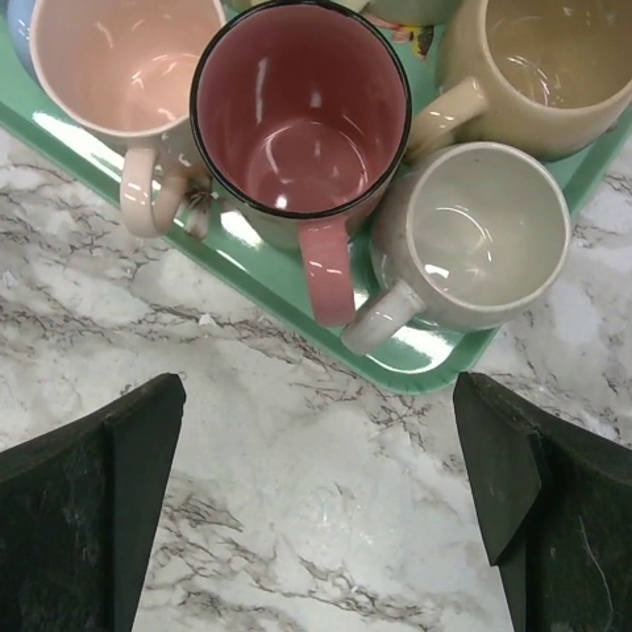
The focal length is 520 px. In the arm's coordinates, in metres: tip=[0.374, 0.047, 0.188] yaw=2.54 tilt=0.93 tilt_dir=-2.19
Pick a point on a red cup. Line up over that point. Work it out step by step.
Red cup: pixel (291, 69)
Going straight down, the gripper lands at: (318, 363)
Error right in the image ≈ -0.013 m
Error up in the image ≈ 0.133 m
Image right, in the arm's axes = (cos(yaw), sin(yaw)) = (cos(2.54), sin(2.54)) = (-0.824, 0.566)
Image up, in the arm's axes = (-sin(yaw), cos(yaw)) = (-0.566, -0.824)
Move = error right · image right + error up · image up = -0.013 · (-0.824, 0.566) + 0.133 · (-0.566, -0.824) = (-0.065, -0.117) m
Goal = tip + move = (0.374, 0.047) + (-0.065, -0.117) = (0.309, -0.070) m
Distance to move = √((-0.065)² + (-0.117)²) = 0.134 m
Lined up already (within 0.02 m)? 0.134 ≥ 0.02, so no
